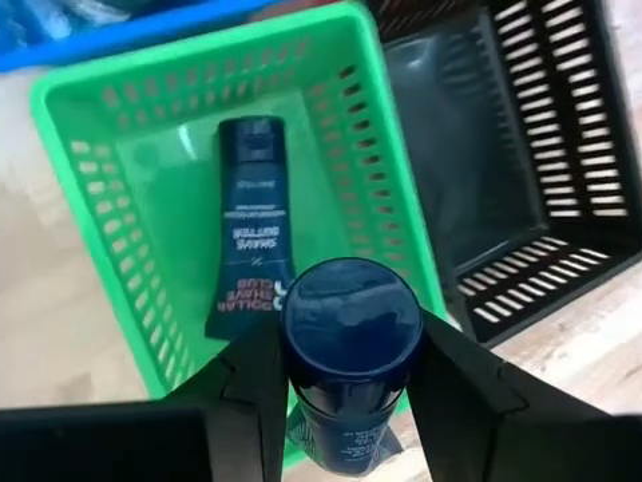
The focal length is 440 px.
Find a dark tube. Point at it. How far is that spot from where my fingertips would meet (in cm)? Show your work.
Where the fingertips would meet: pixel (348, 321), depth ≈ 11.0 cm
Dark tube: pixel (249, 220), depth ≈ 17.9 cm
Ahead = object depth − fingertip depth = 17.9 − 11.0 = 6.9 cm
Right of the fingertips ≈ -3.4 cm
Down from the fingertips ≈ -2.9 cm
Total distance = √(ahead² + right² + down²) = √(6.9² + (-3.4)² + (-2.9)²) = 8.2 cm
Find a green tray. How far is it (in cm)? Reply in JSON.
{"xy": [145, 201], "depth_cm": 19.5}
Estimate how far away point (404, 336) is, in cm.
8.3
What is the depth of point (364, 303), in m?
0.088
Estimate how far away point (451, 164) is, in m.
0.238
